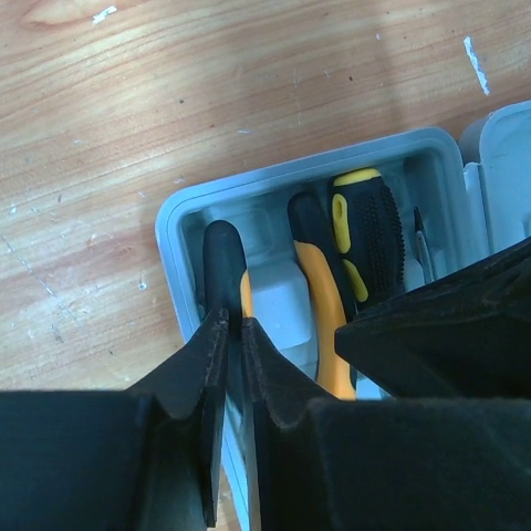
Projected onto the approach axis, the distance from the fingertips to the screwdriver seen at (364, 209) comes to 3.8 centimeters.
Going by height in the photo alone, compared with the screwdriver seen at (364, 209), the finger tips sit lower.
